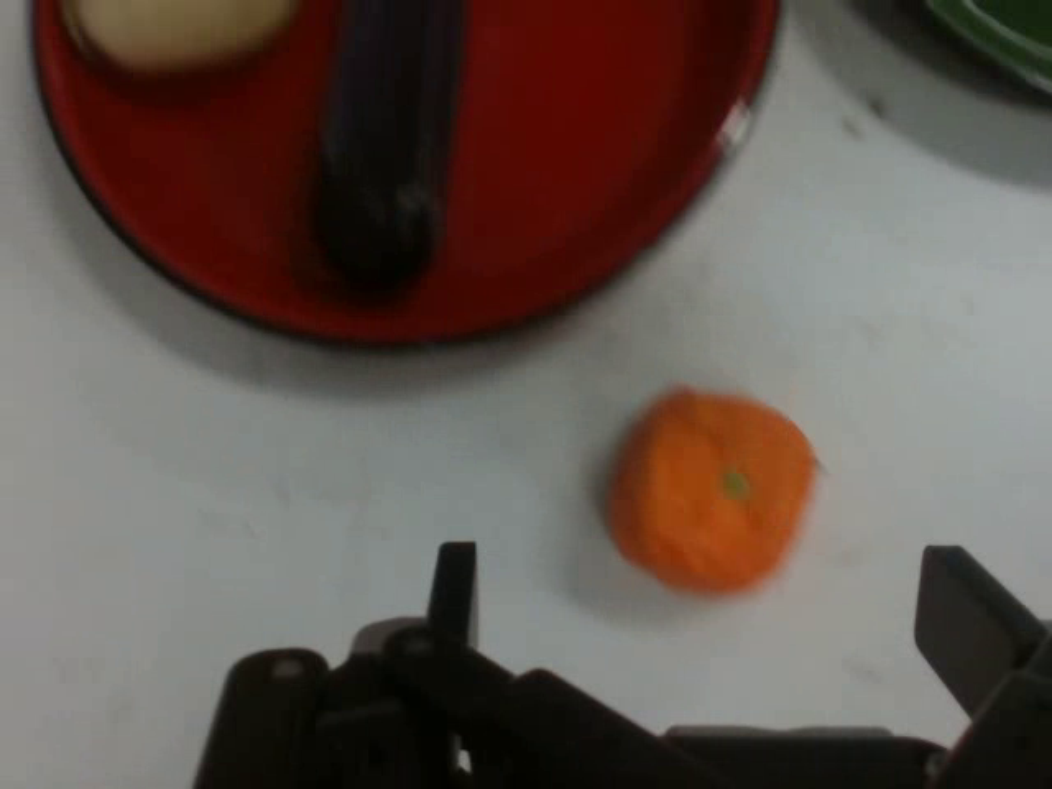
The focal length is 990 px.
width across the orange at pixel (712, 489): 6 centimetres
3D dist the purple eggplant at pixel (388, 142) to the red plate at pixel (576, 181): 7 centimetres
